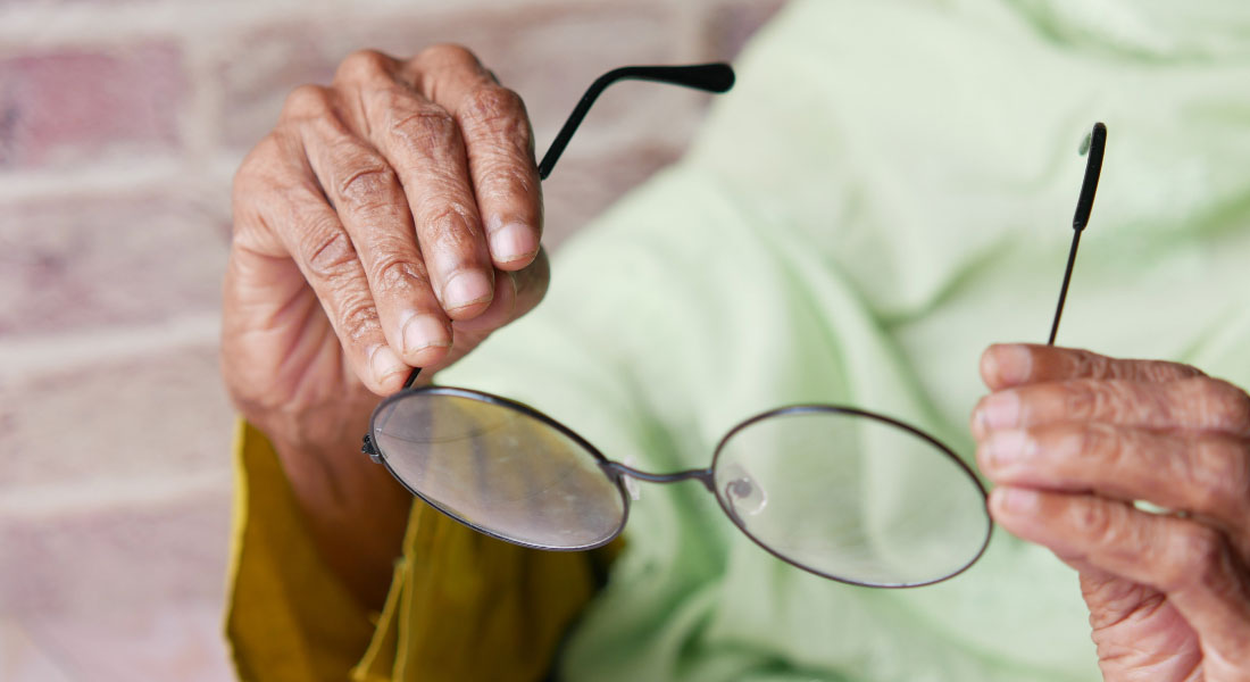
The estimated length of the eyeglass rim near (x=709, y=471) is 4.4 inches.
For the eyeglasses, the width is 4.6 inches.
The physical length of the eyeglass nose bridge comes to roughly 0.8 inches.
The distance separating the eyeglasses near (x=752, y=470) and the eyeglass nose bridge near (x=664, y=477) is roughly 1.0 inches.
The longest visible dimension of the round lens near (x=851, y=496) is 2.3 inches.
